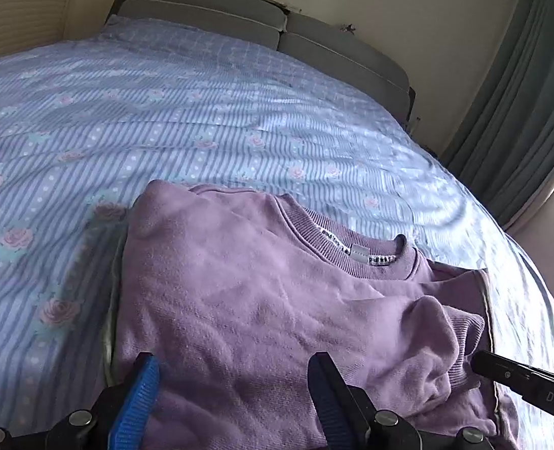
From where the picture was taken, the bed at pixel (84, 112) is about 29.1 centimeters away.
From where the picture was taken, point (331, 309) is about 17.1 centimeters away.
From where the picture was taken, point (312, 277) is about 19.4 centimeters away.
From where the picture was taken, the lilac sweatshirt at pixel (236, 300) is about 14.3 centimeters away.
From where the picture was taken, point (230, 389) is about 11.4 centimeters away.
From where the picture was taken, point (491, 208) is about 166.5 centimeters away.
